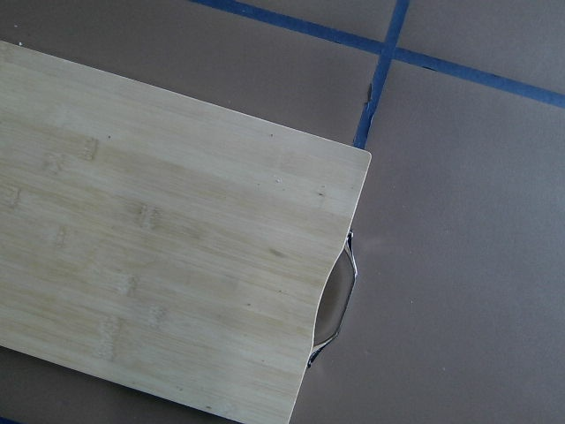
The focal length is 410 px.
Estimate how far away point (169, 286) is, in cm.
33.4
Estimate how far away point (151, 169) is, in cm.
33.4
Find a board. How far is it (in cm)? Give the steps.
Position in the image: (175, 224)
Opposite edges: (101, 376), (186, 97)
Span in the image = √((186 - 101)² + (376 - 97)²) = 292 px
Real span ≈ 24.1 cm
Distance = focal length × real span / span in the image = 410 × 24.1 / 292 = 33.8 cm
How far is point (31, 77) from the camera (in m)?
0.34
